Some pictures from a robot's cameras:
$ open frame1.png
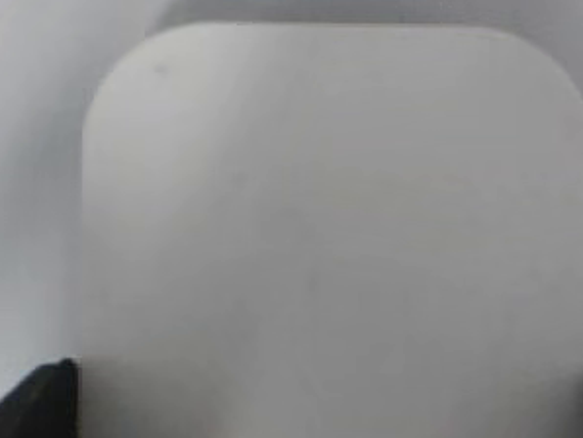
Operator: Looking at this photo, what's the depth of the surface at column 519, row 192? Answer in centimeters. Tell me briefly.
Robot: Somewhere near 11.2 centimetres.
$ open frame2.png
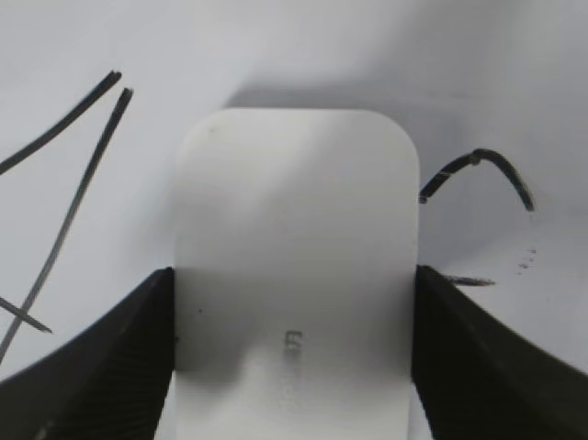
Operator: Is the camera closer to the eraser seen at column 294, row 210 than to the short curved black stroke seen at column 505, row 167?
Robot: yes
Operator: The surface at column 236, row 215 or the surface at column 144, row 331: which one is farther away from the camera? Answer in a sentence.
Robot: The surface at column 236, row 215 is farther.
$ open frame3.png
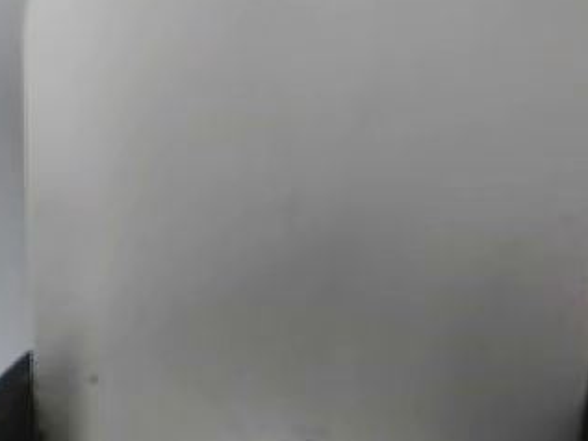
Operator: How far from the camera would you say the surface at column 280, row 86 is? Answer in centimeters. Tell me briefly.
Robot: Looks like 9.2 centimetres.
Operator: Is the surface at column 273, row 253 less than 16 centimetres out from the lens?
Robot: yes
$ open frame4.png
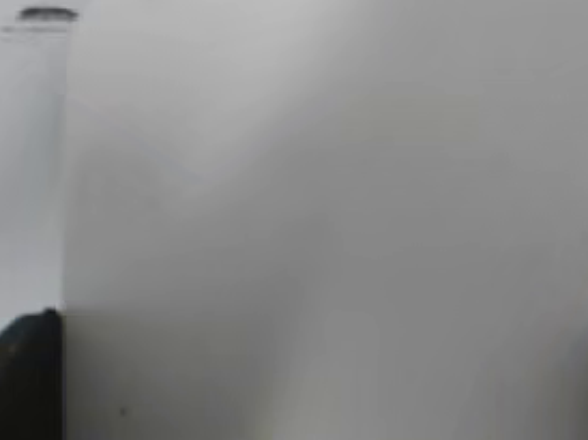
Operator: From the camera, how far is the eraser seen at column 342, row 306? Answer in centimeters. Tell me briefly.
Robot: About 11.4 centimetres.
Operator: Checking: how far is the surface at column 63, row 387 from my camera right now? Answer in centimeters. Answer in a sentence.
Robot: That's 11.3 centimetres.
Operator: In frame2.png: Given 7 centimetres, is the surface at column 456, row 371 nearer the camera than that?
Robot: no
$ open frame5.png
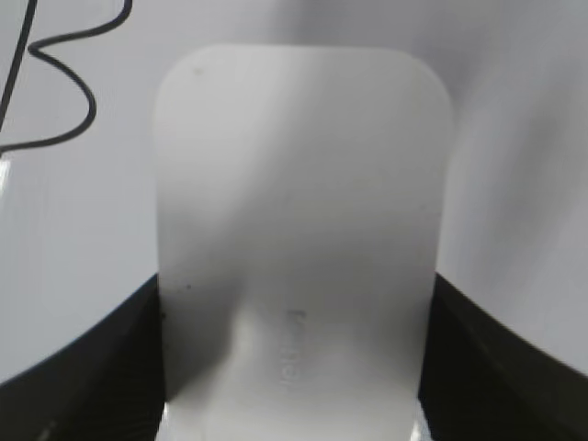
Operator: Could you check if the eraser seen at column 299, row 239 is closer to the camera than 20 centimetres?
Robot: yes
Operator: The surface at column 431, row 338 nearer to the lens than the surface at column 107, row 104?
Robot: yes
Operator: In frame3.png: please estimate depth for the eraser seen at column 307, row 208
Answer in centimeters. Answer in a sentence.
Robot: It's 9.4 centimetres away.
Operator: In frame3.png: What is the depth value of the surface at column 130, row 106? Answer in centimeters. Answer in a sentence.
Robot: Its depth is about 9.3 centimetres.
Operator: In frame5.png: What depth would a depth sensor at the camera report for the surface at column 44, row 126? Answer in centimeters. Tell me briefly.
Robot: About 21.6 centimetres.
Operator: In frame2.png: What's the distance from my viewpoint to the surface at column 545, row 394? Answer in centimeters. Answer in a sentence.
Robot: That's 6.7 centimetres.
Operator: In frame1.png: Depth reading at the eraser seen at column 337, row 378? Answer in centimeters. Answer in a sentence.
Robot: The camera is 11.3 centimetres from the eraser seen at column 337, row 378.
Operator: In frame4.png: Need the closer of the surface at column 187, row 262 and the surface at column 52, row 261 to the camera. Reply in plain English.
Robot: The surface at column 187, row 262, by the look of it.
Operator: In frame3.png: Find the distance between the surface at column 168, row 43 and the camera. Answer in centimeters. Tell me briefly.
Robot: Roughly 9.1 centimetres from the viewpoint.
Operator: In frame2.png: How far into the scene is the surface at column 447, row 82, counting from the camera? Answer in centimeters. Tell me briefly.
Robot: Estimated at 14.4 centimetres.
